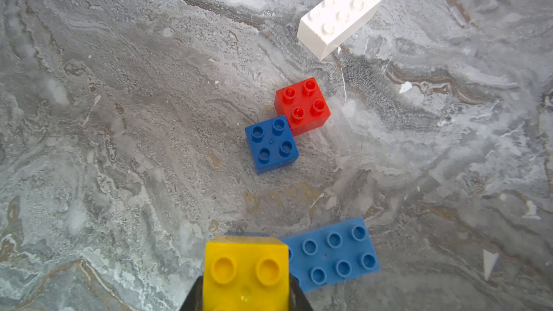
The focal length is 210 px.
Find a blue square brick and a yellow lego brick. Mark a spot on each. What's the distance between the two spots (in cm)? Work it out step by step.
Blue square brick: at (272, 144), depth: about 15.6 cm
Yellow lego brick: at (245, 275), depth: about 7.8 cm
Offset in the image plane: about 5.6 cm
Depth offset = 15.6 - 7.8 = 7.8 cm
Straight-line distance = sqrt(offset in the image plane^2 + depth offset^2) = sqrt(5.6^2 + 7.8^2) = 9.6 cm
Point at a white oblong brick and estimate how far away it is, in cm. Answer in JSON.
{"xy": [339, 15], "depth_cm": 17.1}
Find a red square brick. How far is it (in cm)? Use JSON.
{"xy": [303, 105], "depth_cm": 16.1}
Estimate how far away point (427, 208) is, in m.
0.156
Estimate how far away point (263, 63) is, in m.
0.190
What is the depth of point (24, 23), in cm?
21.4
